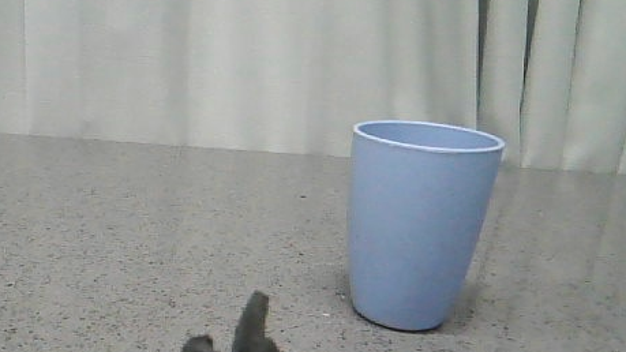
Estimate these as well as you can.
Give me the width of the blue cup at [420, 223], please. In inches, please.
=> 2.7 inches
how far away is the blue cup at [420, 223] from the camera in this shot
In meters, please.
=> 0.340 meters
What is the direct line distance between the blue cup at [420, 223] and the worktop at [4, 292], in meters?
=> 0.234 meters
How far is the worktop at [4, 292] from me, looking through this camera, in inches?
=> 15.1 inches
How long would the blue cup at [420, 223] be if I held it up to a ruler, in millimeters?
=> 124 millimeters
